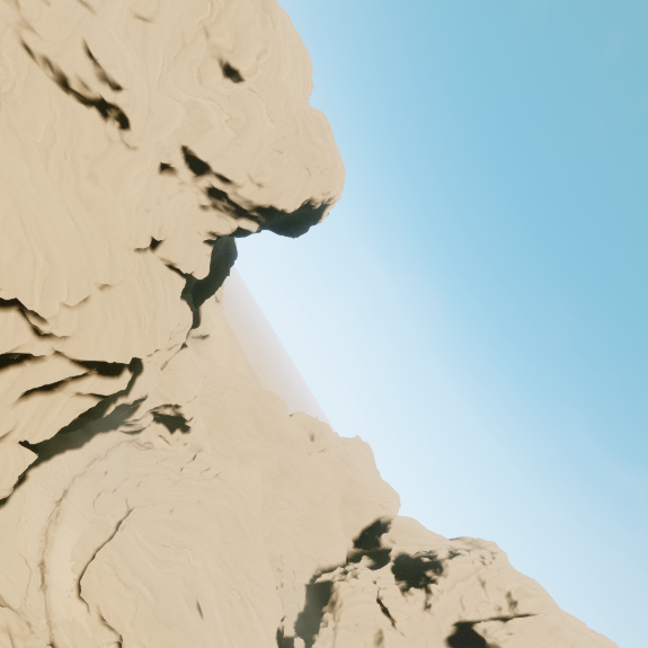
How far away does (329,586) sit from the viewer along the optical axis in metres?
59.4

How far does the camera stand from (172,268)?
112 ft

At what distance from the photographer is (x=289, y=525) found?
228 ft

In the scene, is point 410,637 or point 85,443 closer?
point 85,443

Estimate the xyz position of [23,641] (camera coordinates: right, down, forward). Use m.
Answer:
(-19.10, 20.16, 22.45)

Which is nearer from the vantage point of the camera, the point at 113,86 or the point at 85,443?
the point at 113,86

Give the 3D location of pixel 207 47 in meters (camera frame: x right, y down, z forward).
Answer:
(-10.38, -24.55, 32.51)

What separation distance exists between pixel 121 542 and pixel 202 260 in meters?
28.6

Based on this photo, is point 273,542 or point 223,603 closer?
point 223,603

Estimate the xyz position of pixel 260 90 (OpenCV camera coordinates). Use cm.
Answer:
(-600, -2197, 3438)

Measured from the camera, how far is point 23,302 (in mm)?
22128

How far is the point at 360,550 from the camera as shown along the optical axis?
78581mm

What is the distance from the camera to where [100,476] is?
1663 inches

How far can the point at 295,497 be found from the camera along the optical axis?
73543 mm

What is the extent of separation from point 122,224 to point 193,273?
842 cm

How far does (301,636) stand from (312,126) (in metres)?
72.0

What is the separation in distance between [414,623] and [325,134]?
2708 inches

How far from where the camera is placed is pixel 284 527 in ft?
225

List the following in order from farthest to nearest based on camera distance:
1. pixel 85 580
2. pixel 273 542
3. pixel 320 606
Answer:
pixel 273 542 → pixel 320 606 → pixel 85 580

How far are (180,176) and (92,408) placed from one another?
2328 cm

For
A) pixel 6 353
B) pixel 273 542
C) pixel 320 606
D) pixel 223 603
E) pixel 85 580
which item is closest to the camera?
pixel 6 353

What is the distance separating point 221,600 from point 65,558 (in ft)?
53.0

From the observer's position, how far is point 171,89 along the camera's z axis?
30.3 meters
